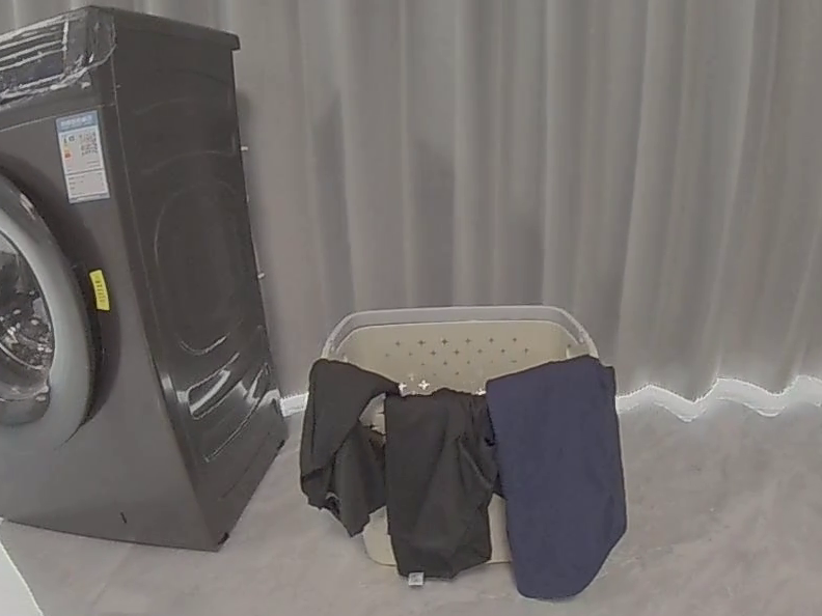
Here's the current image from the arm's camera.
Which side border of the image, right or left, has more space between it and the machine seen at (58, 191)?
[a] right
[b] left
[a] right
If this photo were rotated 90 degrees clockwise, would the machine seen at (58, 191) end up nearer the top or bottom?
[a] bottom
[b] top
[b] top
